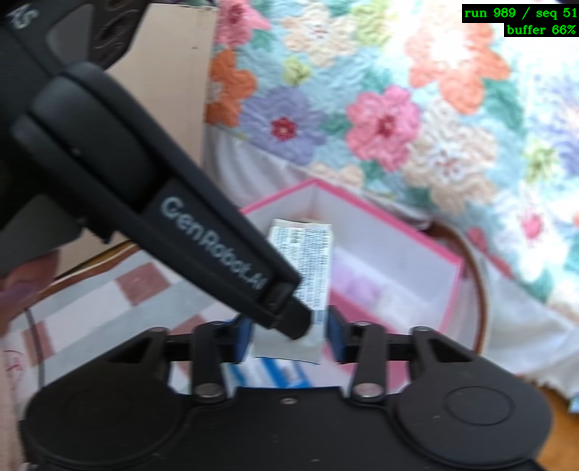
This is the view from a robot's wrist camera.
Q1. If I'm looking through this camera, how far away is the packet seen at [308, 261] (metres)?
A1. 0.152 m

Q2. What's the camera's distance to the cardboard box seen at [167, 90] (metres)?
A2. 0.324 m

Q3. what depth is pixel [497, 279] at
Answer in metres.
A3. 0.314 m

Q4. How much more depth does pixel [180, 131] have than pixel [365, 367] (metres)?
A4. 0.324 m

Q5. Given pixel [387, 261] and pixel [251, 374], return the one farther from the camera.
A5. pixel [387, 261]

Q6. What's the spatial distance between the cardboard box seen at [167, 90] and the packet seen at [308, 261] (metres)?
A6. 0.358 m

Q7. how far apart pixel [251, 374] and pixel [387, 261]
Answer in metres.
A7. 0.294 m

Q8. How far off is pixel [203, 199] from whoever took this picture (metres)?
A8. 0.055 m

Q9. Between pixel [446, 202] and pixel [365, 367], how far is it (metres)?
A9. 0.377 m

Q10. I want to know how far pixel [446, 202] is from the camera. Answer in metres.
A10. 0.355 m

